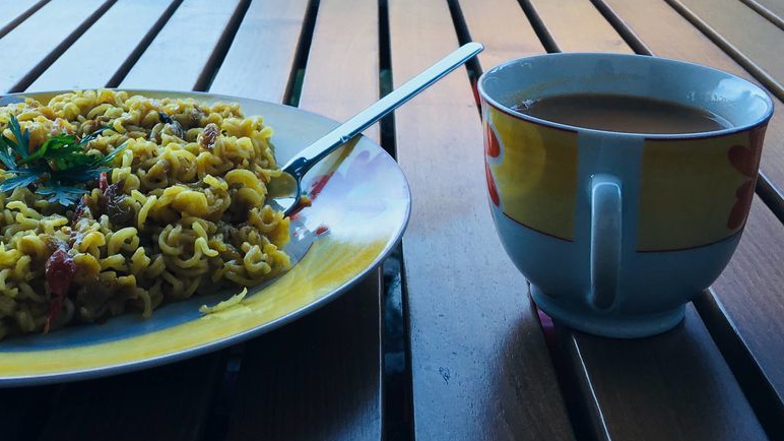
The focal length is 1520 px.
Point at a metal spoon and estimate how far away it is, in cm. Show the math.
Pixel: (355, 127)
Endpoints: (267, 197), (480, 44)
Apparent size = √((480 - 267)² + (197 - 44)²) = 262 px
Real size ≈ 9.2 cm
Distance = focal length · real size / apparent size = 1520 · 9.2 / 262 = 53.4 cm
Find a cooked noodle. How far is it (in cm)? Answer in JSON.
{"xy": [30, 239], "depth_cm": 48.8}
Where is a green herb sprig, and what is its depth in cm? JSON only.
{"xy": [49, 164], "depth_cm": 51.3}
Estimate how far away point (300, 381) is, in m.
0.481
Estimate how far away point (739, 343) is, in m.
0.489
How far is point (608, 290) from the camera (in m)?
0.482
